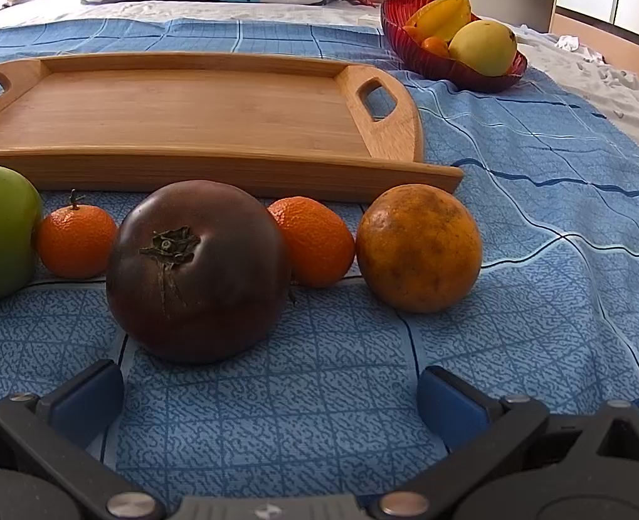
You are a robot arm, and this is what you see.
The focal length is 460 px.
depth diff pixel (209,56) - pixel (169,284) (cm):
29
depth diff pixel (525,284) - pixel (347,395) (cm):
6
depth diff pixel (554,102) - pixel (365,367) (cm):
36
depth at pixel (304,385) (cm):
15
pixel (347,395) ↔ pixel (169,284) distance (cm):
7
pixel (525,284)–pixel (365,367) distance (cm):
10
